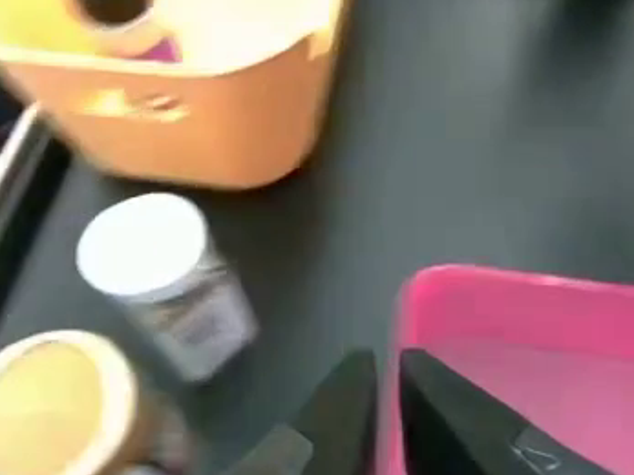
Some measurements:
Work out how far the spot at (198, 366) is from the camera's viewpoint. 0.290 metres.
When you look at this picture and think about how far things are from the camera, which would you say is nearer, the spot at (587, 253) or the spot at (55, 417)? The spot at (55, 417).
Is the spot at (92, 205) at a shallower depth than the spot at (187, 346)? No.
